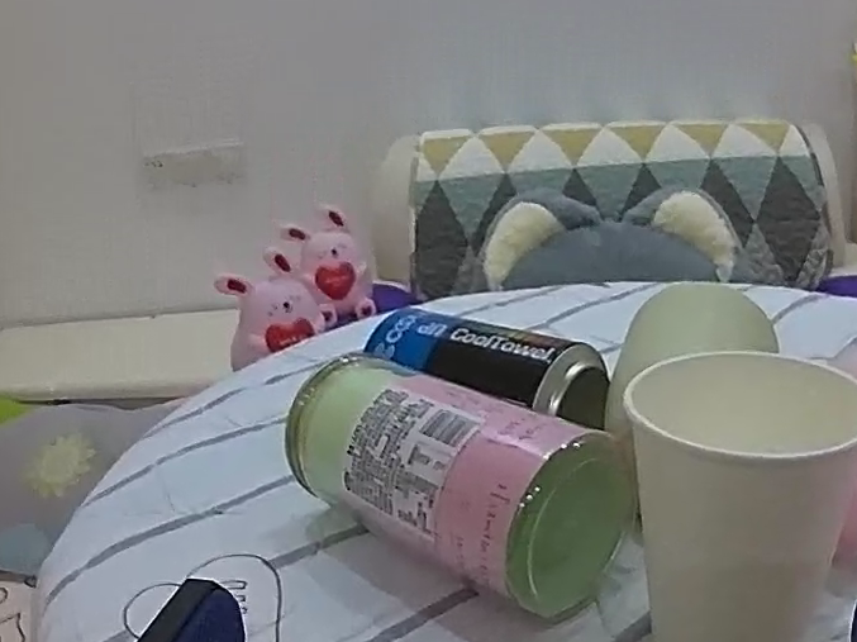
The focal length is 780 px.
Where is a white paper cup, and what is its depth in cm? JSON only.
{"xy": [752, 503], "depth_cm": 18.8}
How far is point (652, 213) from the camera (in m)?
1.091
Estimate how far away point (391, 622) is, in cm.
25.4
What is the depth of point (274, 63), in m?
1.300
